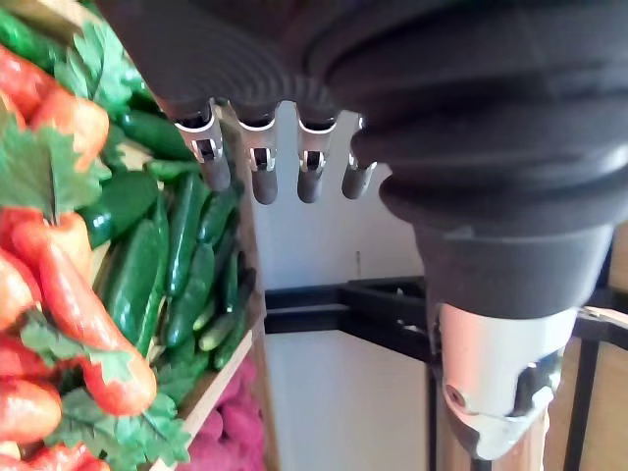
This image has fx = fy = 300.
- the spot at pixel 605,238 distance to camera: 54mm
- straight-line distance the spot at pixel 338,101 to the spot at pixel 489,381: 74mm
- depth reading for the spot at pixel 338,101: 67mm
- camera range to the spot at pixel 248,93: 78mm
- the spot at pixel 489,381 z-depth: 71mm
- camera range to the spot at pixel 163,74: 75mm
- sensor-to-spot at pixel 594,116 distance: 43mm
